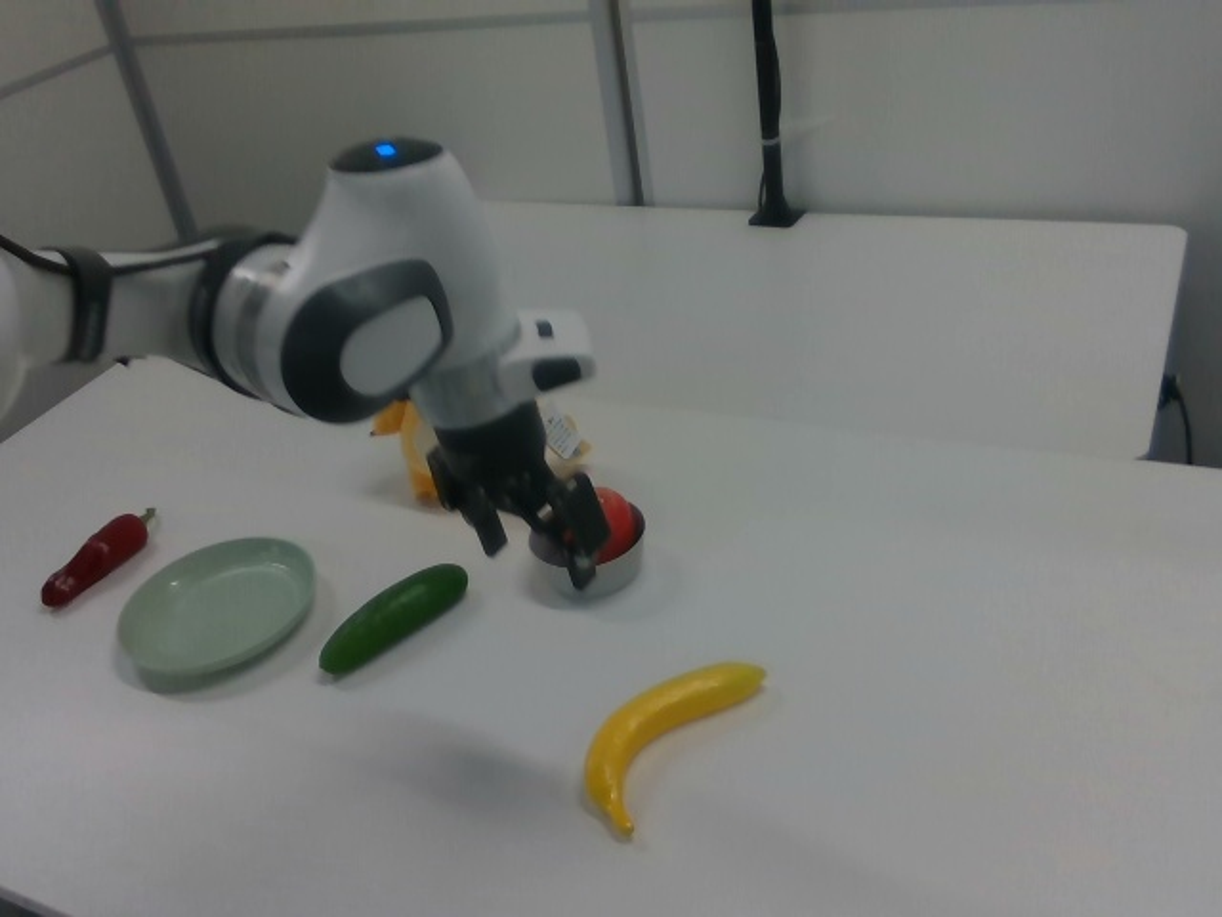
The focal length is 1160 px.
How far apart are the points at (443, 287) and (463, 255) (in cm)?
2.3
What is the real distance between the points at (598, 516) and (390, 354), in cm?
22.1
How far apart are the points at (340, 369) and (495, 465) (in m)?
0.170
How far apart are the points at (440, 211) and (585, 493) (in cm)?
22.9
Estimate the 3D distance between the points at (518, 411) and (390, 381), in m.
0.131
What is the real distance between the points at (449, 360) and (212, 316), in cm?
14.4
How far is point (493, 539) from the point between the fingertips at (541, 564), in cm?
4.6
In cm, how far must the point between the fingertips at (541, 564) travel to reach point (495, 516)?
5.3
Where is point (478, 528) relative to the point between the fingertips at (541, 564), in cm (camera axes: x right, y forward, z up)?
-4.9, 0.0, 2.8
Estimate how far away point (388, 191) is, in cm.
66.8
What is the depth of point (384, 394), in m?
0.676
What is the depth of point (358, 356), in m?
0.657
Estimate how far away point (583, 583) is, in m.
0.869
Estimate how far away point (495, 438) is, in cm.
78.5
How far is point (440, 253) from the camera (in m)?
0.694
